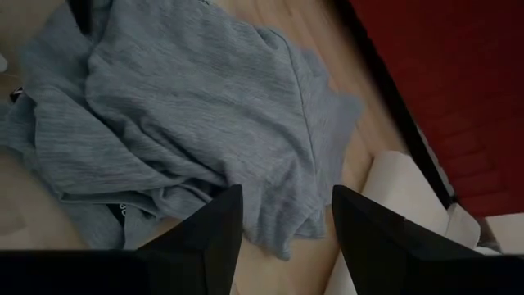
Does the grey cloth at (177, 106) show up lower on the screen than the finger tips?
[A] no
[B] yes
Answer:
A
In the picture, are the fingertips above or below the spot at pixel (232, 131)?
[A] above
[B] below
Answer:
B
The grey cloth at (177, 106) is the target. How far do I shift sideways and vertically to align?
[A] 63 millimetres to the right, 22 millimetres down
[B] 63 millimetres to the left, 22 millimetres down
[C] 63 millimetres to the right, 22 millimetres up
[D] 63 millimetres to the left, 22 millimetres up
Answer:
D
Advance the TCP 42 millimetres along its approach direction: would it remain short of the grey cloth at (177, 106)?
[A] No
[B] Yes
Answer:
B
